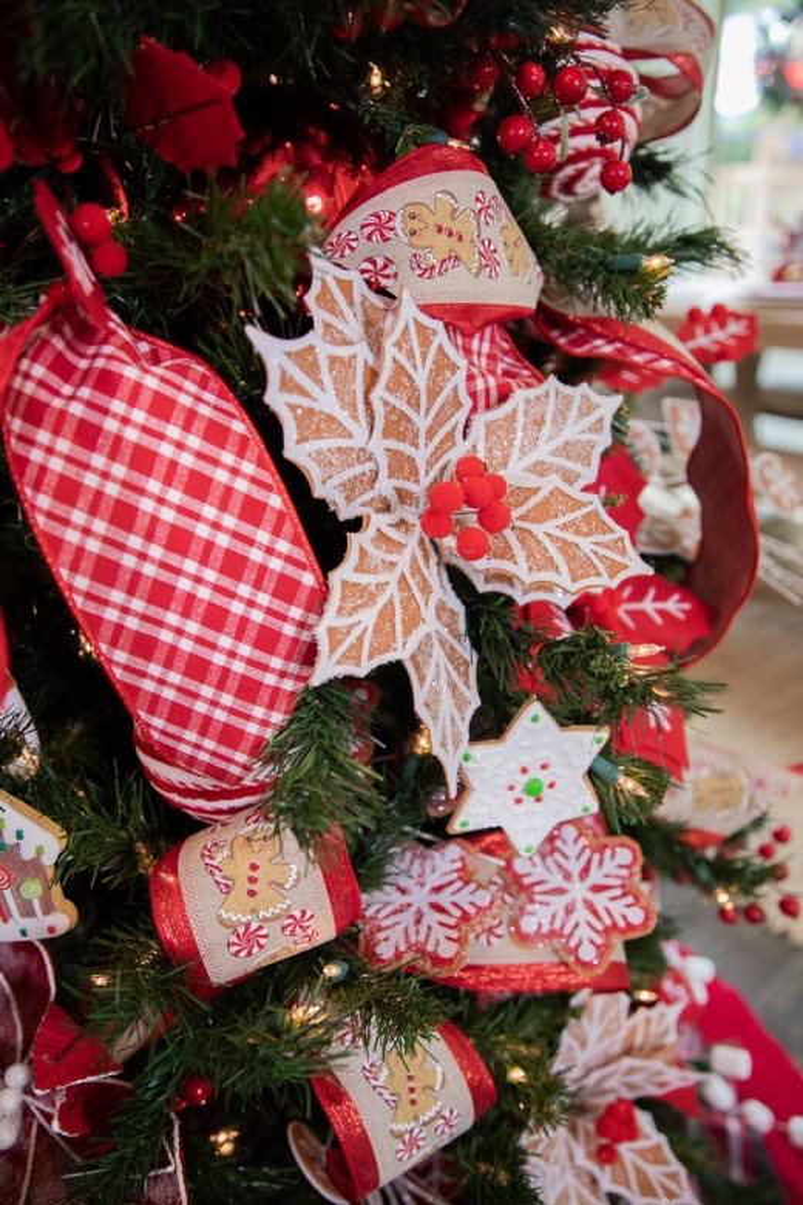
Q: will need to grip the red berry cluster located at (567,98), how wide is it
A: ~7.3 centimetres
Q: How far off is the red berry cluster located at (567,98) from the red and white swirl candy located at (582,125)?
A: ~8.7 centimetres
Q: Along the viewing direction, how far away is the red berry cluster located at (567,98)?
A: ~55.7 centimetres
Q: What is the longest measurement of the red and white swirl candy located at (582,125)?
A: ~9.9 centimetres
